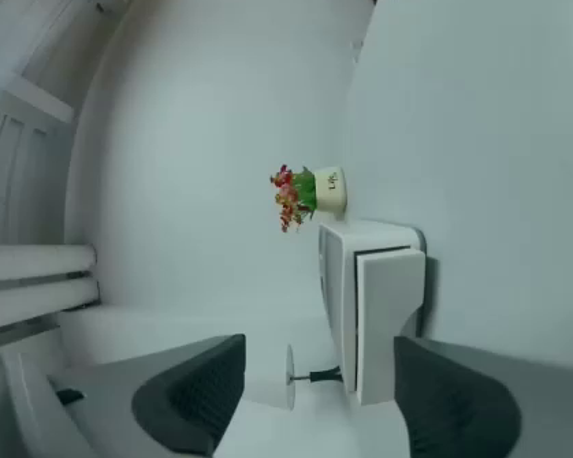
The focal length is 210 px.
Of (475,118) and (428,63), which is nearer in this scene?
(475,118)

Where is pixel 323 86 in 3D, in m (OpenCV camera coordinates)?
(0.203, -0.871, 1.110)

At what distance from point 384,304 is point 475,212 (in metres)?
0.104

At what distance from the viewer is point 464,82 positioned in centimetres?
9.8

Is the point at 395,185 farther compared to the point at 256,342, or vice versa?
the point at 256,342

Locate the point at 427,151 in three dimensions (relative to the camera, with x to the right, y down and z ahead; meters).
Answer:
(0.130, -0.076, 0.161)

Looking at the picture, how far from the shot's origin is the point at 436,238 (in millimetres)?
157

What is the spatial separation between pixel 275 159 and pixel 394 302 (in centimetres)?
106.5

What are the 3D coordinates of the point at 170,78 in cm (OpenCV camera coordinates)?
(-83.6, -104.9, 120.0)

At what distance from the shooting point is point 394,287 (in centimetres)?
15.7

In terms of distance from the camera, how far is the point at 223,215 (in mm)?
1122

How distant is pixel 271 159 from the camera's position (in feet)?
3.651

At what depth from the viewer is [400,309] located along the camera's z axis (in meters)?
0.158

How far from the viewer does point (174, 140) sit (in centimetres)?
117.0

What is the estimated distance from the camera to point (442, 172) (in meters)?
0.143

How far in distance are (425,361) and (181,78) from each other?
5.750 ft

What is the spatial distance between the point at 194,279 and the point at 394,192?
1.151 m

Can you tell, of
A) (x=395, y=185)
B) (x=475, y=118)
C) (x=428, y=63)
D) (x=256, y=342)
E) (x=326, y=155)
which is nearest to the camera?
(x=475, y=118)

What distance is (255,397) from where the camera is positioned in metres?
0.530

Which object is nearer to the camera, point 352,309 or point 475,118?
point 475,118

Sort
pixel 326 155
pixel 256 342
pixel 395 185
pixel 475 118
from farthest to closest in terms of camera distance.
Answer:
1. pixel 326 155
2. pixel 256 342
3. pixel 395 185
4. pixel 475 118

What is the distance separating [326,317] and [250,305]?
0.448 m

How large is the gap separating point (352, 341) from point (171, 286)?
122.6cm
